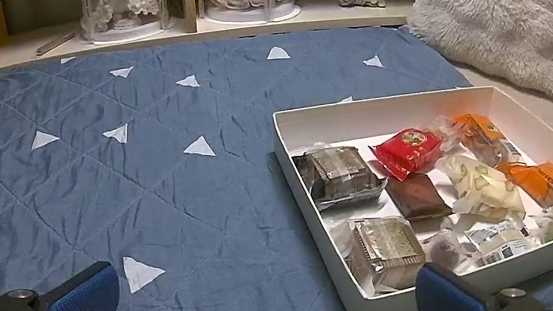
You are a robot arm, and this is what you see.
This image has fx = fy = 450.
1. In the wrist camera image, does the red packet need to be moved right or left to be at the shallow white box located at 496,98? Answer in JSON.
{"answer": "right"}
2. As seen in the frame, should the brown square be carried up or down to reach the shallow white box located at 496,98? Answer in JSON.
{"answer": "up"}
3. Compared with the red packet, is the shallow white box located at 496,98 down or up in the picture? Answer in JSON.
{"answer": "up"}
